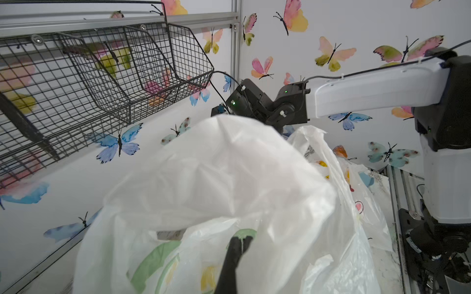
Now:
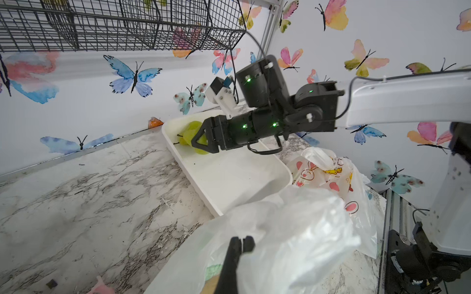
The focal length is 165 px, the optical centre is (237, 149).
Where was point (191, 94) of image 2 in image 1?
[177, 132]
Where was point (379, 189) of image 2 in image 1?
[379, 168]
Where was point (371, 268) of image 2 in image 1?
[390, 256]
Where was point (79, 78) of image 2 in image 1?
[66, 165]
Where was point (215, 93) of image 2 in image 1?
moved
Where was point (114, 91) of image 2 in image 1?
[102, 162]
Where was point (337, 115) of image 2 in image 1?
moved
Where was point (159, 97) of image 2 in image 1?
[147, 148]
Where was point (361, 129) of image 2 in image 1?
[347, 117]
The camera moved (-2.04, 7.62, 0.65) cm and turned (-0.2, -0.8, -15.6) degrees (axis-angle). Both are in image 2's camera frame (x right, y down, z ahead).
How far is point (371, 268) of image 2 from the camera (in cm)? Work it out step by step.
Same point in image 1: (390, 256)
Lens distortion: small, but non-square pixels can throw off triangulation
Depth ≈ 41.7 cm
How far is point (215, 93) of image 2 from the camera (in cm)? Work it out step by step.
Same point in image 1: it moved, so can't triangulate
Depth ≈ 33.6 cm
